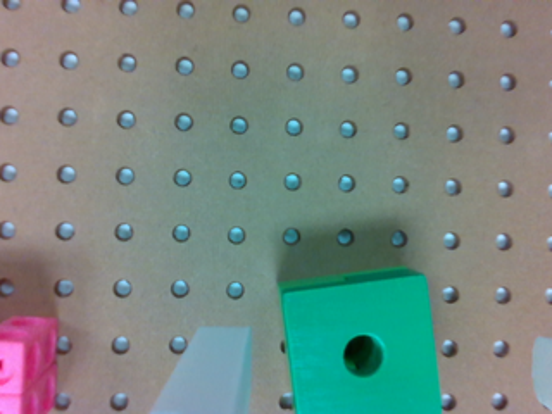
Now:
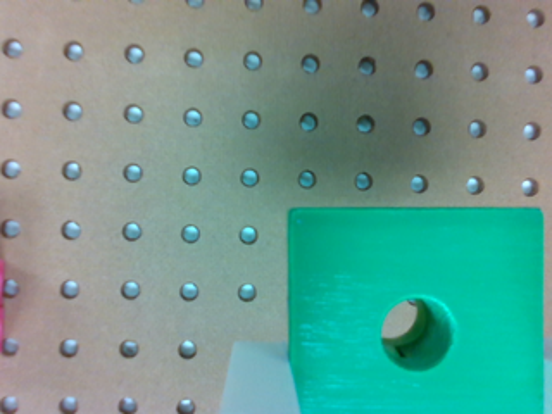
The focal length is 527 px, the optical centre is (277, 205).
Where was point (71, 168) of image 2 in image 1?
[123, 229]
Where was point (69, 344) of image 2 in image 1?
[120, 396]
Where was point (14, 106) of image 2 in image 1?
[69, 171]
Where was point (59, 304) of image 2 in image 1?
[110, 360]
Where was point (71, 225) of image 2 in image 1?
[122, 282]
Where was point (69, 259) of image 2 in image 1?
[120, 316]
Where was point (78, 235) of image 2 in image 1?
[128, 292]
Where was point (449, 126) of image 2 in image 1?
[476, 188]
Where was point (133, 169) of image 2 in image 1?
[181, 229]
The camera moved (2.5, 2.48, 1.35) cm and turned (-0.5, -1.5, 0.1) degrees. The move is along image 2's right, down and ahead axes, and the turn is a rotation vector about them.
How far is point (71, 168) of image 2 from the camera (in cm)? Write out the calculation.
In image 1: (123, 229)
Lens distortion: small
With the camera's turn undone = (123, 229) rotated by (0.5, 1.5, -0.1) degrees = (138, 224)
Shift in x = 138 - 71 = 67 px
Pixels from centre = 138 - 277 = -139 px
Depth = (focal length · move right - pixels from centre · move ahead) / shift = (527 · 2.5 - (-139) · 1.35) / 67 = (1317.5 - (-187.65)) / 67 = 1505.15 / 67 = 22.5 cm
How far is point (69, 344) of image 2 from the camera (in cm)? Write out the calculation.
In image 1: (120, 396)
Lens distortion: small
With the camera's turn undone = (120, 396) rotated by (0.5, 1.5, -0.1) degrees = (136, 390)
Shift in x = 136 - 69 = 67 px
Pixels from centre = 136 - 277 = -141 px
Depth = (focal length · move right - pixels from centre · move ahead) / shift = (527 · 2.5 - (-141) · 1.35) / 67 = (1317.5 - (-190.35)) / 67 = 1507.85 / 67 = 22.5 cm
